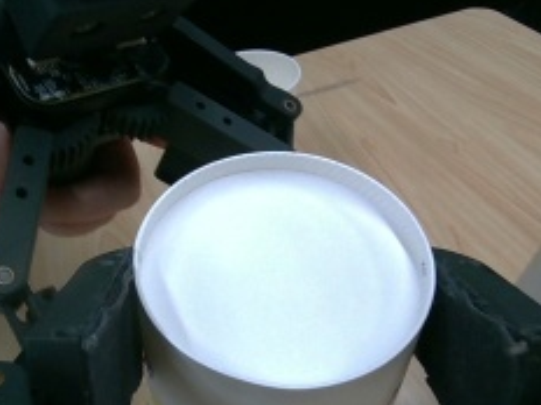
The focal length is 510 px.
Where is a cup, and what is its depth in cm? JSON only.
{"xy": [283, 259], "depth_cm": 9.0}
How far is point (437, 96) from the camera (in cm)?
45.9
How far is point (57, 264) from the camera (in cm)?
36.5
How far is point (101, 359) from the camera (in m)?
0.070
